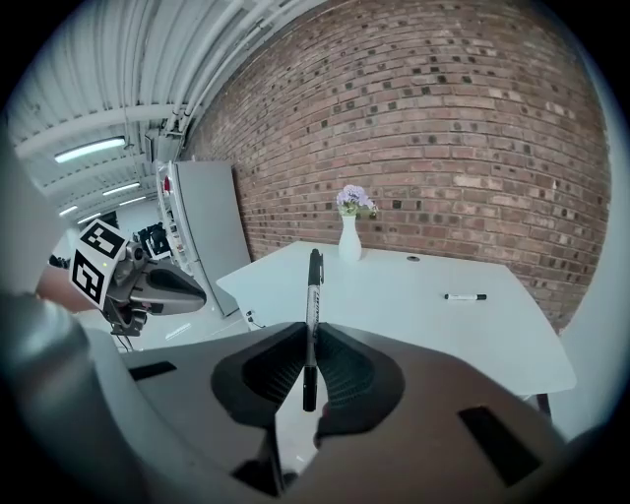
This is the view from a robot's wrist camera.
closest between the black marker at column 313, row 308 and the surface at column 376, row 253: black marker at column 313, row 308
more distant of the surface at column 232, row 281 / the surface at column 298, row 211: surface at column 298, row 211
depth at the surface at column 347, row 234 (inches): 25.0
